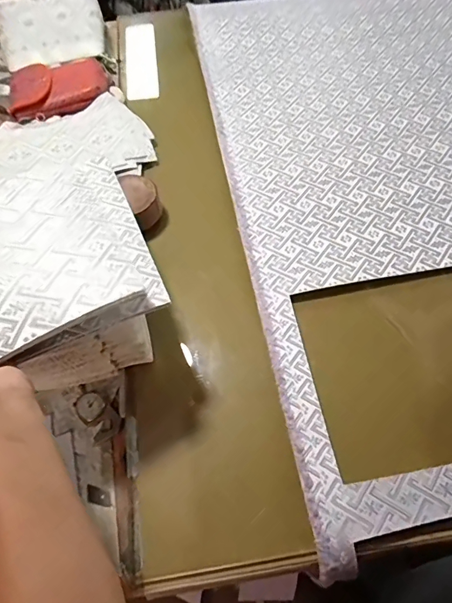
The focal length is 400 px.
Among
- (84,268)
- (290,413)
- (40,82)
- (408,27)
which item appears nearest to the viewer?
(84,268)

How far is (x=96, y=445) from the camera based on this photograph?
1.703ft

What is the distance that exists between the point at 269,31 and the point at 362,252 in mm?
641

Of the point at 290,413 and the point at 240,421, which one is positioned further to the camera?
the point at 240,421

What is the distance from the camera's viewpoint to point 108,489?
49.4 centimetres

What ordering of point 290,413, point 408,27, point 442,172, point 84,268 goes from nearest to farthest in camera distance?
point 84,268 < point 290,413 < point 442,172 < point 408,27

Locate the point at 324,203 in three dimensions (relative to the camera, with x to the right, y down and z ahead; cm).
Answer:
(16.8, -16.5, 68.6)

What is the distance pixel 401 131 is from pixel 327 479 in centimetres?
65.5

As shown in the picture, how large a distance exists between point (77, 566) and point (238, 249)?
0.47 metres

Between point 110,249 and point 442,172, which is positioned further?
point 442,172

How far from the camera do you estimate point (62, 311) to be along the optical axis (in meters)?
0.39

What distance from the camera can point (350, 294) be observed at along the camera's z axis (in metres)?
0.59

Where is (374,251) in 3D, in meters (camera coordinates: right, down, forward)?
(0.234, -0.079, 0.634)

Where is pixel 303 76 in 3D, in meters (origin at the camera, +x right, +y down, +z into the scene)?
(0.167, -0.478, 0.880)

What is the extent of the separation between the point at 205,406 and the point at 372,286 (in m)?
0.31

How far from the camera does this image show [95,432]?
0.53 m

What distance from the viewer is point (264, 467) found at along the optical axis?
59.0 centimetres

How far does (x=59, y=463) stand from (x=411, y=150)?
0.76m

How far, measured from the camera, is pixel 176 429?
22.78 inches

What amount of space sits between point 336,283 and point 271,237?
13.0cm

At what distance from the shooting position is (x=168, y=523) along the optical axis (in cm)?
52.7

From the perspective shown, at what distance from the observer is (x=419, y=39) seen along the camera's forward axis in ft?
3.03

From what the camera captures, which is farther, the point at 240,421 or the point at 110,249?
the point at 240,421
